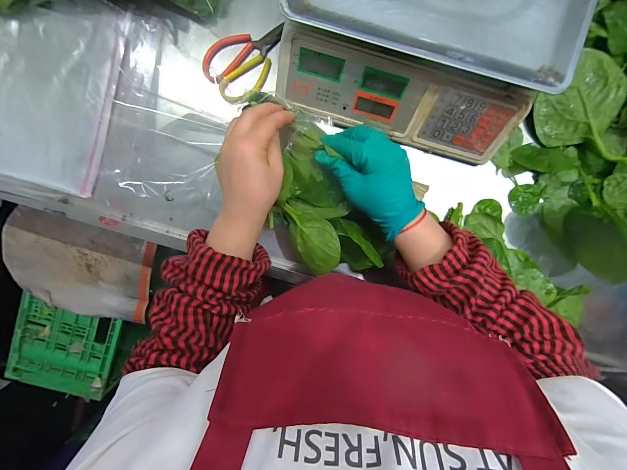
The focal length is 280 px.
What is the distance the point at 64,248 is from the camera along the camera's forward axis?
2.074 feet

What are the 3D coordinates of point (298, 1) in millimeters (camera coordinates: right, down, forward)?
(-16, -257, 306)

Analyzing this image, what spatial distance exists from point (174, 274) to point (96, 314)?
1.689ft

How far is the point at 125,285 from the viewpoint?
64.7cm

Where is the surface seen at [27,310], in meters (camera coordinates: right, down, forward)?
(-0.662, 0.175, 0.645)

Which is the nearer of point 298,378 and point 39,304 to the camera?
point 298,378

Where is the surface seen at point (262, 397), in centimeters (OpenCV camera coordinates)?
(-3.3, 10.6, 18.1)

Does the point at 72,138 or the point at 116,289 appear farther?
the point at 116,289

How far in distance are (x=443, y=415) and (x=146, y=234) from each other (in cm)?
44.5

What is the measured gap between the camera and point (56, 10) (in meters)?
0.379

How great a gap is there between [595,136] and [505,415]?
0.434 meters

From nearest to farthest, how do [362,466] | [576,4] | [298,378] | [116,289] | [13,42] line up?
[362,466], [298,378], [576,4], [13,42], [116,289]

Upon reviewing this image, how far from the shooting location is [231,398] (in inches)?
7.00

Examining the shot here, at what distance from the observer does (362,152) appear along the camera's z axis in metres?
0.280

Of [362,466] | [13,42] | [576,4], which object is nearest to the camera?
[362,466]

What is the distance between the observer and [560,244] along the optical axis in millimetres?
455

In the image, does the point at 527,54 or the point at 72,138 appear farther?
the point at 72,138

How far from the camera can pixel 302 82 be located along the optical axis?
1.231ft

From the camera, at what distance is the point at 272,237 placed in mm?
444

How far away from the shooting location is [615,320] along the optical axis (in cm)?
45.2

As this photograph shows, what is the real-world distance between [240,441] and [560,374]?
266 mm

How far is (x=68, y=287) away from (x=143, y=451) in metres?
0.673

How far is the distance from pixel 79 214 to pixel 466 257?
0.548m
